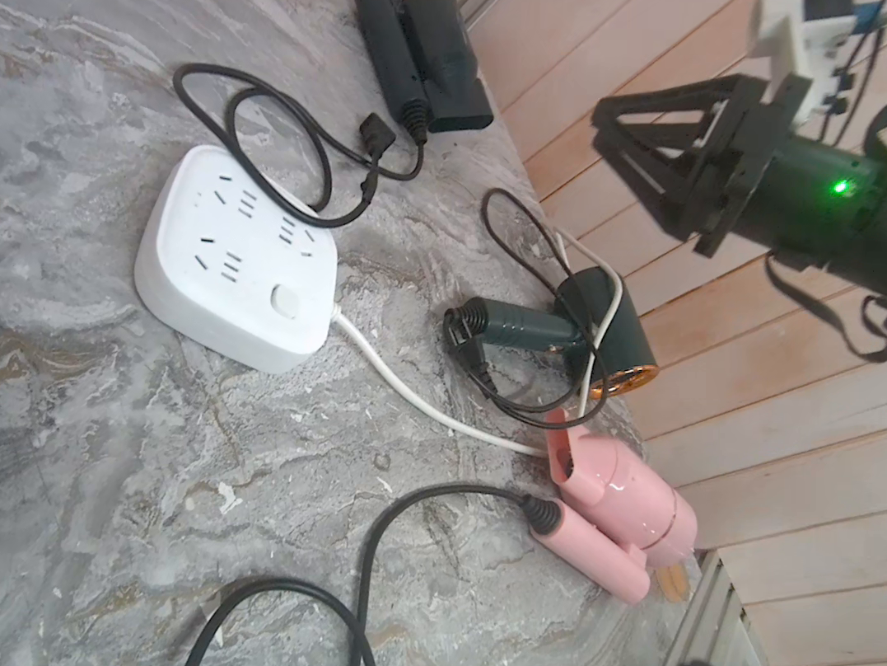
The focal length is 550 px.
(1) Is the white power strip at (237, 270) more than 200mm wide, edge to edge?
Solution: no
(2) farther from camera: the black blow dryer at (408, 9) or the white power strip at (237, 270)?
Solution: the black blow dryer
